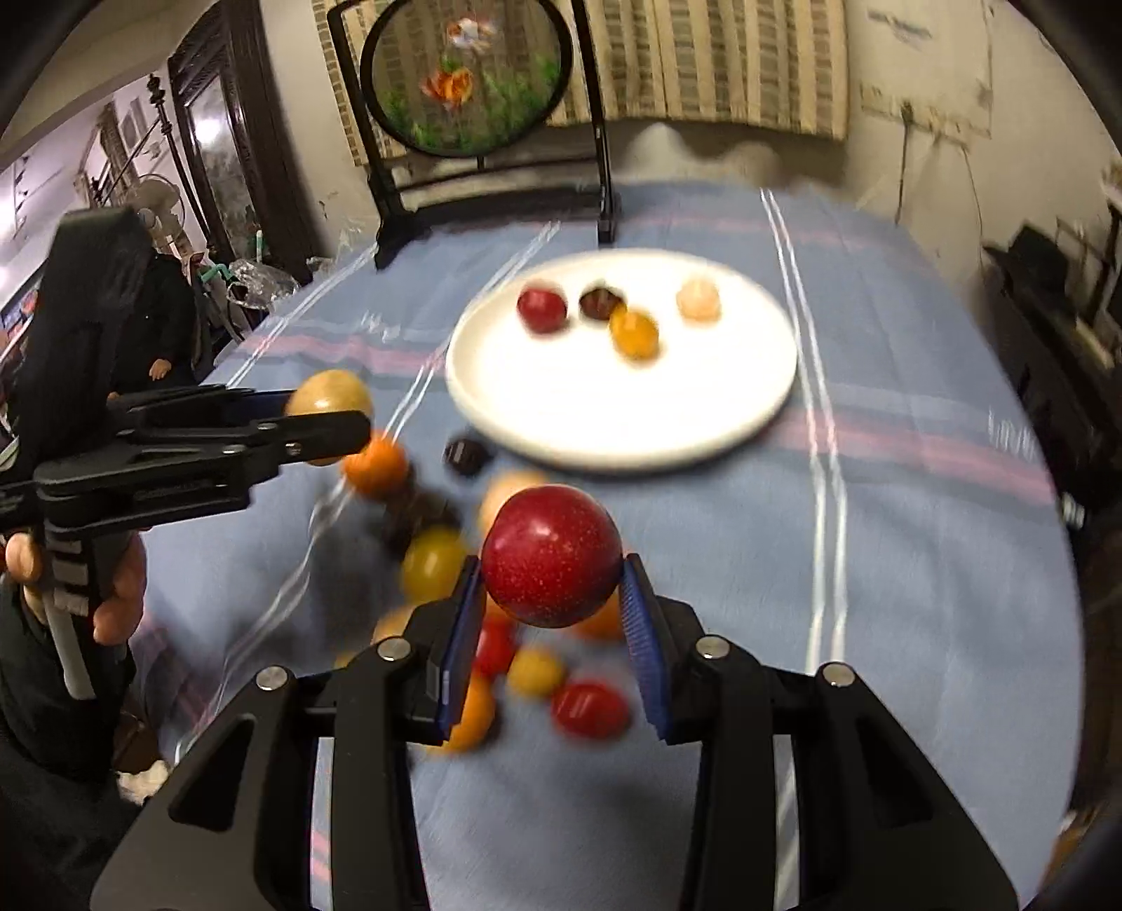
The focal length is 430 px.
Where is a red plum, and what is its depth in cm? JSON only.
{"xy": [552, 556], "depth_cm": 10.0}
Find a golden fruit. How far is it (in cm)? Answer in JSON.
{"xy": [329, 399], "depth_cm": 16.5}
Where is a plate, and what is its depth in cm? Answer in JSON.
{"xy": [690, 392], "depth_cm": 28.6}
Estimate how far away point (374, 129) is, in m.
0.466
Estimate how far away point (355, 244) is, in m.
1.131
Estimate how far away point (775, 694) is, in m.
0.064
